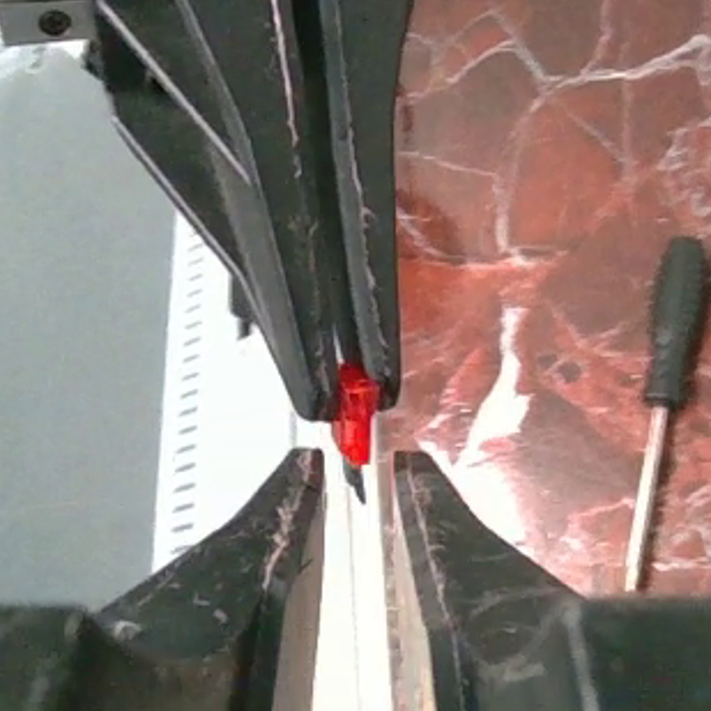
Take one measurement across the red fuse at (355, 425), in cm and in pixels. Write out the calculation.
Real size: about 1.5 cm
Endpoints: (352, 463), (360, 367)
Size in the image = sqrt((360 - 352)^2 + (463 - 367)^2) = 96 px
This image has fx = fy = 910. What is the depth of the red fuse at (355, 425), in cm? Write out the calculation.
Depth = focal length * real size / size in the image = 910 * 1.5 / 96 = 14.2 cm
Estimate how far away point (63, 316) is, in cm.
58.7
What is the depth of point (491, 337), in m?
0.416
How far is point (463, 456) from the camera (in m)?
0.397
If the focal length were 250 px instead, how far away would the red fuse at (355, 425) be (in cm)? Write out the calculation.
Depth = focal length * real size / size in the image = 250 * 1.5 / 96 = 3.9 cm
